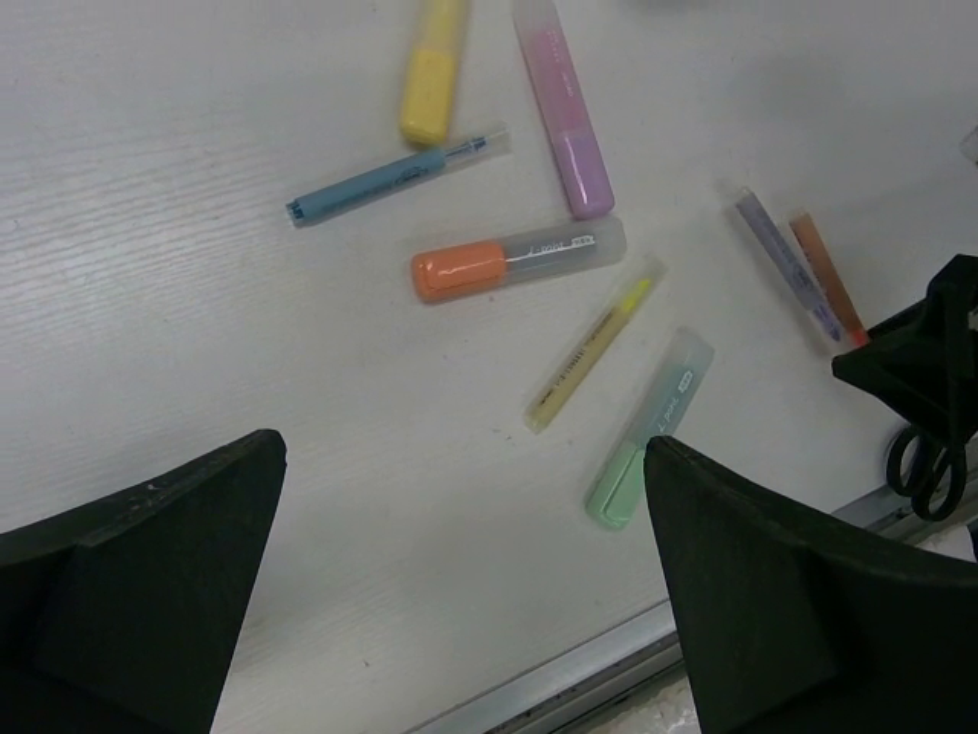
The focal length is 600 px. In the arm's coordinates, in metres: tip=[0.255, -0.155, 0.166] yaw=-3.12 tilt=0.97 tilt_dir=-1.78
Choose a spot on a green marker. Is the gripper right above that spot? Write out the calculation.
Green marker: pixel (616, 496)
Where the gripper would land: (373, 425)
Offset right in the picture ≈ 0.127 m
Offset up in the picture ≈ -0.038 m
Picture right, in the arm's axes = (cos(yaw), sin(yaw)) = (cos(-3.12), sin(-3.12)) = (-1.000, -0.022)
Picture up, in the arm's axes = (-sin(yaw), cos(yaw)) = (0.022, -1.000)
Move = offset right × picture right + offset up × picture up = 0.127 × (-1.000, -0.022) + (-0.038) × (0.022, -1.000) = (-0.128, 0.035) m
New position = tip + move = (0.255, -0.155) + (-0.128, 0.035) = (0.127, -0.120) m
Distance to move = √((-0.128)² + 0.035²) = 0.133 m
Lined up (within 0.02 m)? 0.133 ≥ 0.02, so no
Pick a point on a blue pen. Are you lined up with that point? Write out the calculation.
Blue pen: pixel (333, 199)
Where the gripper would land: (373, 425)
Offset right in the picture ≈ -0.022 m
Offset up in the picture ≈ 0.106 m
Picture right, in the arm's axes = (cos(yaw), sin(yaw)) = (cos(-3.12), sin(-3.12)) = (-1.000, -0.022)
Picture up, in the arm's axes = (-sin(yaw), cos(yaw)) = (0.022, -1.000)
Move = offset right × picture right + offset up × picture up = -0.022 × (-1.000, -0.022) + 0.106 × (0.022, -1.000) = (0.024, -0.106) m
New position = tip + move = (0.255, -0.155) + (0.024, -0.106) = (0.279, -0.261) m
Distance to move = √(0.024² + (-0.106)²) = 0.109 m
Lined up (within 0.02 m)? 0.109 ≥ 0.02, so no
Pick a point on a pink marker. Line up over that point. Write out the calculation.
Pink marker: pixel (572, 126)
Where the gripper would land: (373, 425)
Offset right in the picture ≈ 0.097 m
Offset up in the picture ≈ 0.156 m
Picture right, in the arm's axes = (cos(yaw), sin(yaw)) = (cos(-3.12), sin(-3.12)) = (-1.000, -0.022)
Picture up, in the arm's axes = (-sin(yaw), cos(yaw)) = (0.022, -1.000)
Move = offset right × picture right + offset up × picture up = 0.097 × (-1.000, -0.022) + 0.156 × (0.022, -1.000) = (-0.094, -0.158) m
New position = tip + move = (0.255, -0.155) + (-0.094, -0.158) = (0.161, -0.313) m
Distance to move = √((-0.094)² + (-0.158)²) = 0.184 m
Lined up already (within 0.02 m)? 0.184 ≥ 0.02, so no
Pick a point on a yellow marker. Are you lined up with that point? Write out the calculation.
Yellow marker: pixel (430, 92)
Where the gripper would land: (373, 425)
Offset right in the picture ≈ 0.021 m
Offset up in the picture ≈ 0.161 m
Picture right, in the arm's axes = (cos(yaw), sin(yaw)) = (cos(-3.12), sin(-3.12)) = (-1.000, -0.022)
Picture up, in the arm's axes = (-sin(yaw), cos(yaw)) = (0.022, -1.000)
Move = offset right × picture right + offset up × picture up = 0.021 × (-1.000, -0.022) + 0.161 × (0.022, -1.000) = (-0.017, -0.161) m
New position = tip + move = (0.255, -0.155) + (-0.017, -0.161) = (0.238, -0.316) m
Distance to move = √((-0.017)² + (-0.161)²) = 0.162 m
Lined up (within 0.02 m)? 0.162 ≥ 0.02, so no
